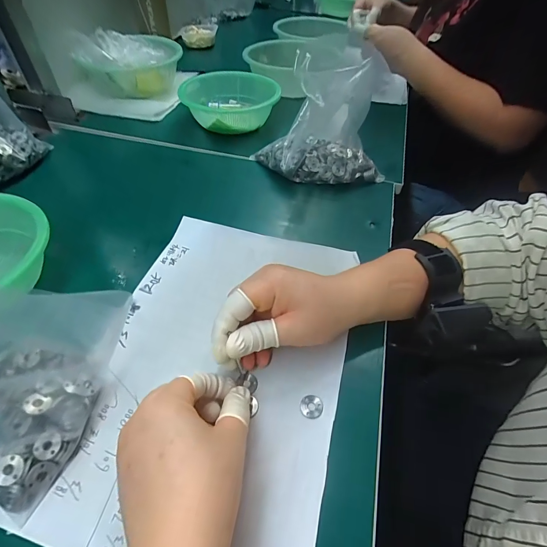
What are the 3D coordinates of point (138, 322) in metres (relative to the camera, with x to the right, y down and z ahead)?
(-0.124, 0.045, 0.298)

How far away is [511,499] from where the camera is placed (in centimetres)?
30.1

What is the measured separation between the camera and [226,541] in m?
0.15

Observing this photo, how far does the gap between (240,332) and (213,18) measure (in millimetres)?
1044

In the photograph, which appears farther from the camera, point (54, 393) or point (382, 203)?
point (382, 203)

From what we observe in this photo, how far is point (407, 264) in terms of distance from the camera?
0.28 metres

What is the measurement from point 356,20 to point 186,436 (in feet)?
2.65

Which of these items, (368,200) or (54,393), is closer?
(54,393)

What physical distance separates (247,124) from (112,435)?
463mm

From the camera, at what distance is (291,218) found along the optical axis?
403 mm

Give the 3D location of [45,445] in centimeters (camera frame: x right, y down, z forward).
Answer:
(-15.1, 11.4, 21.6)

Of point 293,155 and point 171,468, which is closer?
point 171,468

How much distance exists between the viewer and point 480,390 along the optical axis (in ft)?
1.46

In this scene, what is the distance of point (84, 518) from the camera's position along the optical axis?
204mm

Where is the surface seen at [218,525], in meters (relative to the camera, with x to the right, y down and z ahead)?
(-0.026, 0.119, 0.154)

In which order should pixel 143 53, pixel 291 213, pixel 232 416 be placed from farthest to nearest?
pixel 143 53, pixel 291 213, pixel 232 416

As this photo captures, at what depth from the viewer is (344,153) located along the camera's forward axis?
456 millimetres

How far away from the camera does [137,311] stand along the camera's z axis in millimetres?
305

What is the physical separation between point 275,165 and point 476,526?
0.46m

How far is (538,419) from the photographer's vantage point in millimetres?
291

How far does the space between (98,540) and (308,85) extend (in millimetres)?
433

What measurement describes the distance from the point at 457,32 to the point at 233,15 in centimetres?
77.3

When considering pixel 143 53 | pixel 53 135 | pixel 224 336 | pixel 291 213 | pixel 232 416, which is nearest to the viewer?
pixel 232 416
